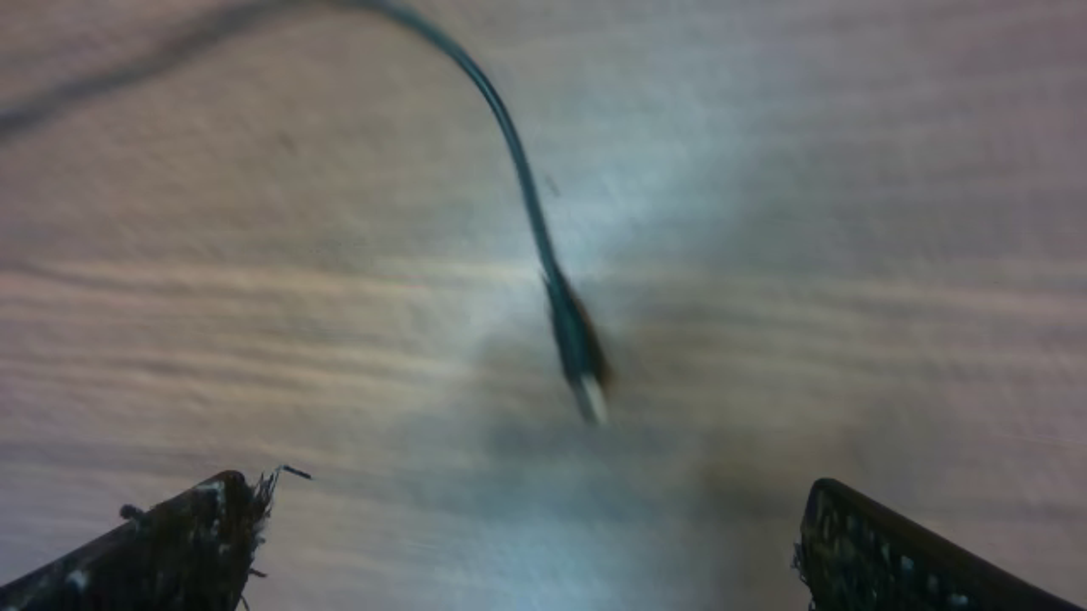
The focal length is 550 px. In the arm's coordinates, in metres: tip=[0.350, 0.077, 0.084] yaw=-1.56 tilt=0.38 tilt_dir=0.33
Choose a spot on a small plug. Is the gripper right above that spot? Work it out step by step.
Small plug: pixel (574, 338)
Where the gripper would land: (574, 386)
Gap right in the picture ≈ 0.000 m
Gap up in the picture ≈ 0.017 m
Picture right, in the arm's axes = (cos(yaw), sin(yaw)) = (cos(-1.56), sin(-1.56)) = (0.011, -1.000)
Picture up, in the arm's axes = (-sin(yaw), cos(yaw)) = (1.000, 0.011)
Move = gap right * picture right + gap up * picture up = 0.000 * (0.011, -1.000) + 0.017 * (1.000, 0.011) = (0.017, 0.000) m
New position = tip + move = (0.350, 0.077) + (0.017, 0.000) = (0.367, 0.077) m
Length of the move = sqrt(0.017^2 + 0.000^2) = 0.017 m
Lined up (within 0.02 m)? 0.017 < 0.02, so yes
